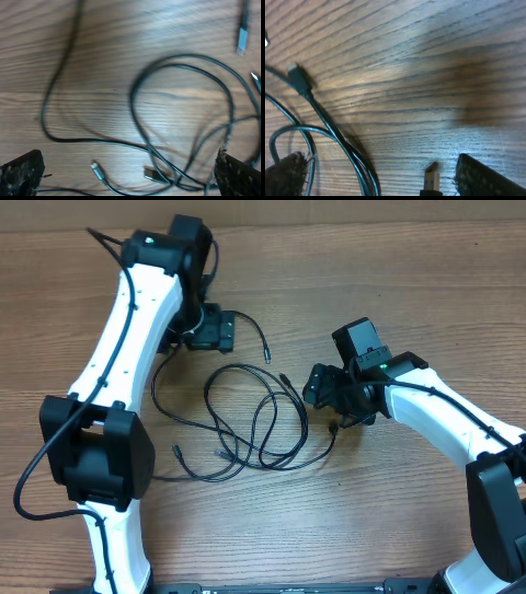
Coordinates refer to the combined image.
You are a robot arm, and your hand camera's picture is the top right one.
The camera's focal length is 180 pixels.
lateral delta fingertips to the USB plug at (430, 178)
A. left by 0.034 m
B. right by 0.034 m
B
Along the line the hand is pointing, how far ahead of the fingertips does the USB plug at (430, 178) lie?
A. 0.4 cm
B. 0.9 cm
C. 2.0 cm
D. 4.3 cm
C
